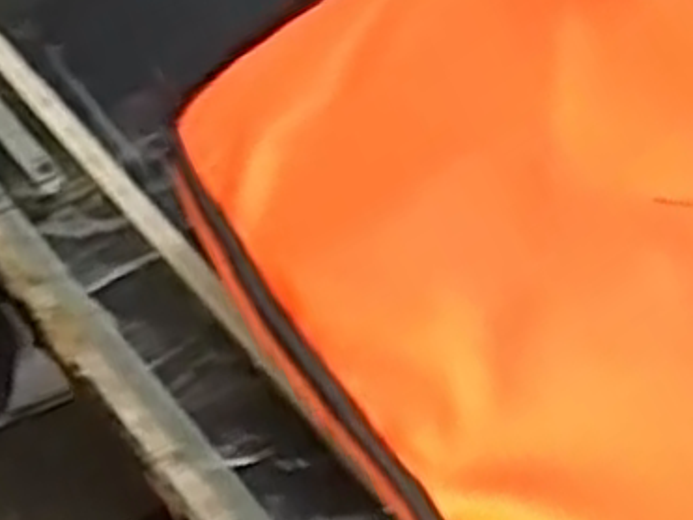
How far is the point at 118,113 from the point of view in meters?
0.700

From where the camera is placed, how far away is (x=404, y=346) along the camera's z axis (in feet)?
1.570

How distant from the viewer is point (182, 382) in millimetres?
595

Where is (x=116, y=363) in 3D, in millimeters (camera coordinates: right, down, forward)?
(-104, 46, 606)

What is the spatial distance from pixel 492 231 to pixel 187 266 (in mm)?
188

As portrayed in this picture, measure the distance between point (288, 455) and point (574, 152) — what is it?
0.191 metres

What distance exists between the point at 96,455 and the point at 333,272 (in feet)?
3.217

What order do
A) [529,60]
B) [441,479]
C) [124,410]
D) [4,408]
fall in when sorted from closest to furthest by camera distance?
1. [441,479]
2. [529,60]
3. [124,410]
4. [4,408]

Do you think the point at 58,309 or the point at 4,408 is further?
the point at 4,408

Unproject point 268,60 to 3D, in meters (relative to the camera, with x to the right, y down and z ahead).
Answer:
(-0.032, -0.082, 0.538)

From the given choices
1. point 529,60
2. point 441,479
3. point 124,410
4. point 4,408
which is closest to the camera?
point 441,479

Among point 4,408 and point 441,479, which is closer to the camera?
point 441,479

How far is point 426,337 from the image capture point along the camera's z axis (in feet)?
1.565

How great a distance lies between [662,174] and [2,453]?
43.28 inches

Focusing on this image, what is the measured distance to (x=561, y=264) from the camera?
458mm

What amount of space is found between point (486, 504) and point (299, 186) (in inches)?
5.79

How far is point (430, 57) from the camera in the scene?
0.518m

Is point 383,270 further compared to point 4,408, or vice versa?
point 4,408

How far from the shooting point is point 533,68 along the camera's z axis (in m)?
0.497

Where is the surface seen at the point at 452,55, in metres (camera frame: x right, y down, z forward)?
(0.042, -0.081, 0.514)

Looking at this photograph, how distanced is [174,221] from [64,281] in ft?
0.204

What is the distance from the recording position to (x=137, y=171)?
67.0 centimetres

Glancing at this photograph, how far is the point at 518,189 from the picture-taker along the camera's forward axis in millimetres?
483
